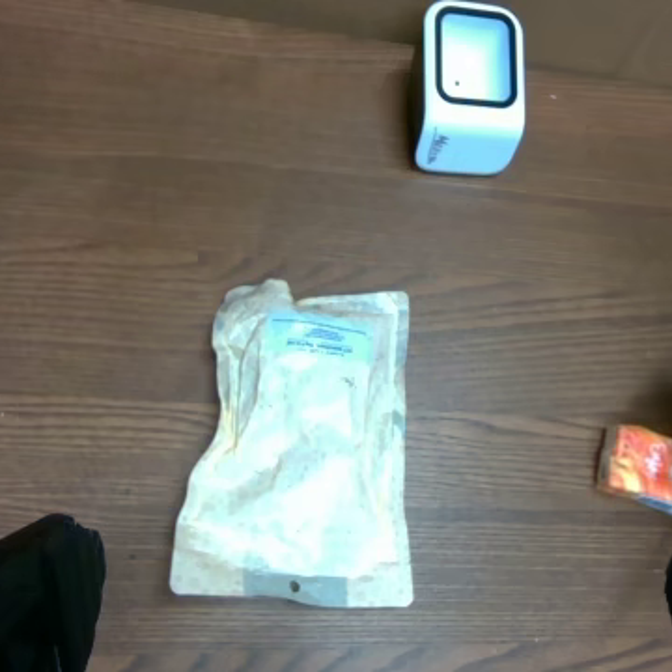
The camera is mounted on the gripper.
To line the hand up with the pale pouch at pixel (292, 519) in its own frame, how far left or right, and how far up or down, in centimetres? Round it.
left 6 centimetres, down 21 centimetres
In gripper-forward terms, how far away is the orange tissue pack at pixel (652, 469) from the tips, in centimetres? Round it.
31 centimetres
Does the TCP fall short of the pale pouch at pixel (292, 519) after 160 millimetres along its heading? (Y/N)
Y
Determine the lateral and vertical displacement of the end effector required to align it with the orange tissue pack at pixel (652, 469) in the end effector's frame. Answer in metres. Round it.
right 0.21 metres, down 0.23 metres
